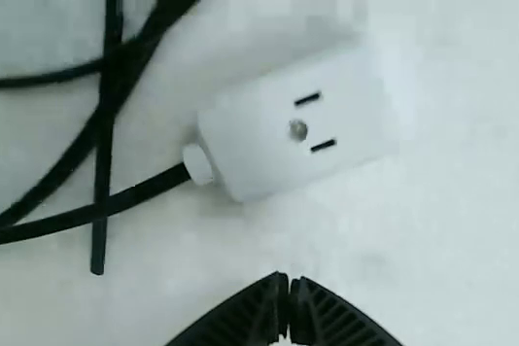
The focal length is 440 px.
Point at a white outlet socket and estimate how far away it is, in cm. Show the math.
Location: (261, 151)
Edges: (207, 154), (385, 91)
Span in the image = √((385 − 207)² + (154 − 91)²) = 189 px
True span ≈ 5.1 cm
Depth = focal length × true span / span in the image = 440 × 5.1 / 189 = 11.9 cm
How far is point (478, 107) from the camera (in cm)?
13.7
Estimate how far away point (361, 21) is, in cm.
13.0
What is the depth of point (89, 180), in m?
0.146
